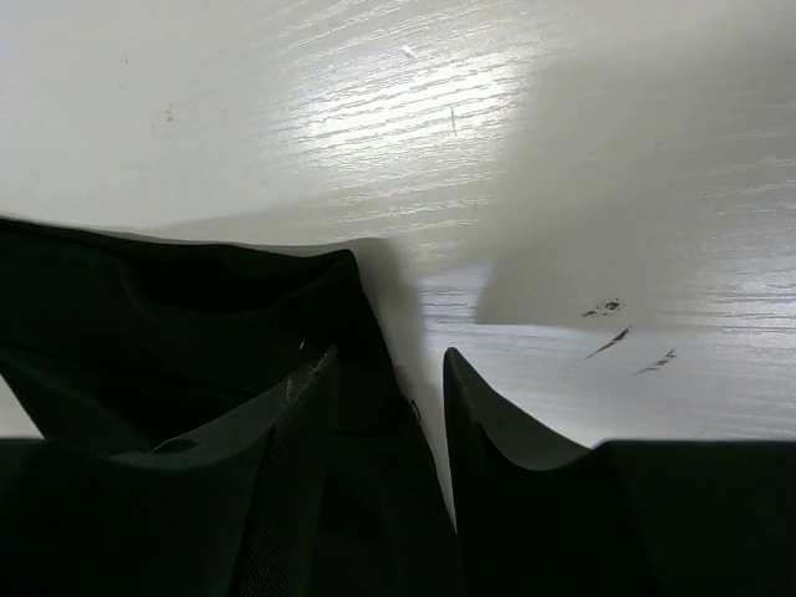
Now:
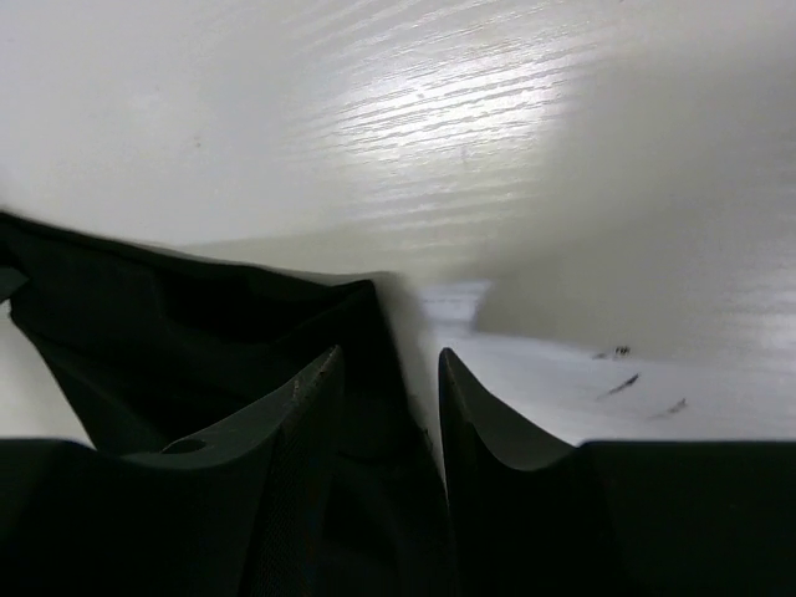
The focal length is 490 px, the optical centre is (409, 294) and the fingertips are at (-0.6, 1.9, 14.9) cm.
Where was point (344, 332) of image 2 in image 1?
[325, 304]
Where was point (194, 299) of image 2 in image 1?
[164, 283]
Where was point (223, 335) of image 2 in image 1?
[196, 318]
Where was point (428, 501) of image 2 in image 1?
[419, 471]
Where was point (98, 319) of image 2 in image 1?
[57, 314]
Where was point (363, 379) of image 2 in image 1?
[348, 354]
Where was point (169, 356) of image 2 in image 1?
[138, 348]
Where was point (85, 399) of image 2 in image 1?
[38, 396]
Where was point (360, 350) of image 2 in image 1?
[343, 323]
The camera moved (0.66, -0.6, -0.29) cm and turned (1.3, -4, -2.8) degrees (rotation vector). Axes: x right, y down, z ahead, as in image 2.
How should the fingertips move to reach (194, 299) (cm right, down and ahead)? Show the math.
Match in image 1: (164, 283)
Lens distortion: small, but the shift is too small to rely on once the turn is undone
Depth ≈ 20.8 cm
Right of the camera = (x - centre x) × depth / focal length = (194 - 409) × 20.8 / 490 = -9.1 cm
Down from the camera = (y - centre y) × depth / focal length = (299 - 294) × 20.8 / 490 = 0.2 cm
From the fingertips = (right, down, depth) - fingertips = (-9.1, 0.2, 20.8) - (-0.6, 1.9, 14.9) = (-8.5, -1.7, 5.9) cm
Between the fingers? no
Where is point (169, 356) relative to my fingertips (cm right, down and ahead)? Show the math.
Match in image 1: (138, 348)
Lens distortion: small, but the shift is too small to rely on once the turn is undone
Depth ≈ 23.6 cm
Right of the camera = (x - centre x) × depth / focal length = (169 - 409) × 23.6 / 490 = -11.6 cm
Down from the camera = (y - centre y) × depth / focal length = (356 - 294) × 23.6 / 490 = 3.0 cm
From the fingertips = (right, down, depth) - fingertips = (-11.6, 3.0, 23.6) - (-0.6, 1.9, 14.9) = (-11.0, 1.1, 8.7) cm
Between the fingers? no
